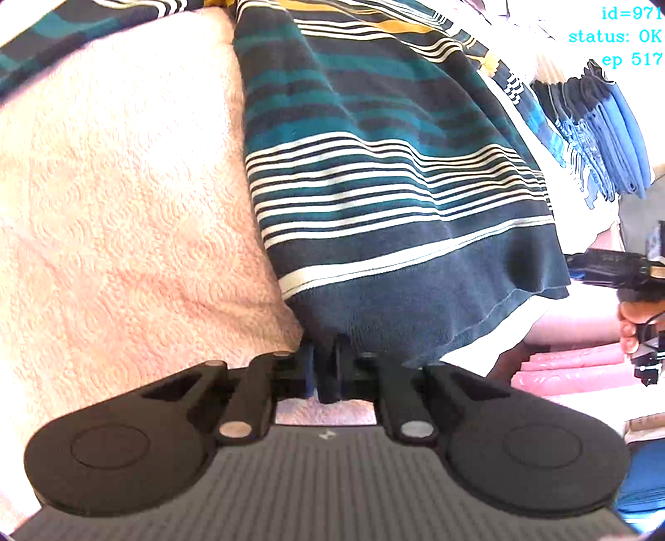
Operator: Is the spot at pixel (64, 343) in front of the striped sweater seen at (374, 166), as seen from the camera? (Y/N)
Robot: Y
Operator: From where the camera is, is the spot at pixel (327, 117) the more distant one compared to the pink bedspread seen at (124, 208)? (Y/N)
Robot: Y
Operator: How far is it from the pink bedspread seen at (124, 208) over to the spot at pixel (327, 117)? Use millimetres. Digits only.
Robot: 125
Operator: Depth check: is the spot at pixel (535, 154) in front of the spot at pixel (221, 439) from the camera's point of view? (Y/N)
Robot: N
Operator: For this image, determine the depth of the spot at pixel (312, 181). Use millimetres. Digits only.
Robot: 161
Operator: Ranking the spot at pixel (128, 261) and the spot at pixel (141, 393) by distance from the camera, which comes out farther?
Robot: spot at pixel (128, 261)
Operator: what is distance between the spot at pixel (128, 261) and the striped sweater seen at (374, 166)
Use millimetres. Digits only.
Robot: 142
